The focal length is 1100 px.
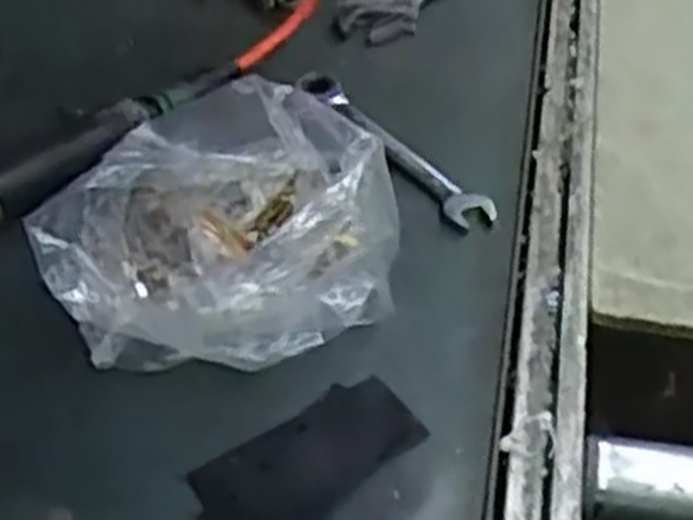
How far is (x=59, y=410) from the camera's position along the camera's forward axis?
607 mm

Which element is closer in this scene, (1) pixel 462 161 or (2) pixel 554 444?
(2) pixel 554 444

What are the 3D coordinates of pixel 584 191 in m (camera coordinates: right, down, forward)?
(0.167, -0.048, 0.767)

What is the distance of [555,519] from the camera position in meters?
0.57

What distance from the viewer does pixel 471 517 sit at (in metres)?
0.56

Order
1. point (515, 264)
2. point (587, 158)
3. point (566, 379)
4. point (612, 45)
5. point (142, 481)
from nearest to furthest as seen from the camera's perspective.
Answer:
1. point (142, 481)
2. point (566, 379)
3. point (515, 264)
4. point (587, 158)
5. point (612, 45)

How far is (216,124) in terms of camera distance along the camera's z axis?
0.67 m

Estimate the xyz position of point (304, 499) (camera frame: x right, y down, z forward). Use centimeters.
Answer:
(-2.1, 12.3, 57.1)

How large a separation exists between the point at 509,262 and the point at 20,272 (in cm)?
30.3

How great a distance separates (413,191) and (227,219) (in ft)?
0.41

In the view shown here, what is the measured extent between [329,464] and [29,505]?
0.497 ft

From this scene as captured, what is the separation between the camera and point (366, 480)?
0.58m

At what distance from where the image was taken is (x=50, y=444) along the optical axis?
1.934ft

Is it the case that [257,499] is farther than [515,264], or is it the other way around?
[515,264]

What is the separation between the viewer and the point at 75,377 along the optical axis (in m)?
0.62

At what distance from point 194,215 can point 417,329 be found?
0.15m

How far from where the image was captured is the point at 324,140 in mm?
667

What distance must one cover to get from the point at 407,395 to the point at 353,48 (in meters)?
0.36

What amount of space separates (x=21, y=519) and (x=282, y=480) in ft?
0.42

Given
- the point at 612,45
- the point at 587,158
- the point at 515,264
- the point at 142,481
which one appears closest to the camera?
the point at 142,481

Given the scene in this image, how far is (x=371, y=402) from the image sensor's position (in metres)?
0.61

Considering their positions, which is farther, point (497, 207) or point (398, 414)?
point (497, 207)

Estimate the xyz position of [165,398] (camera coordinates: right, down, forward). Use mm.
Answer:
(-98, 75, 607)
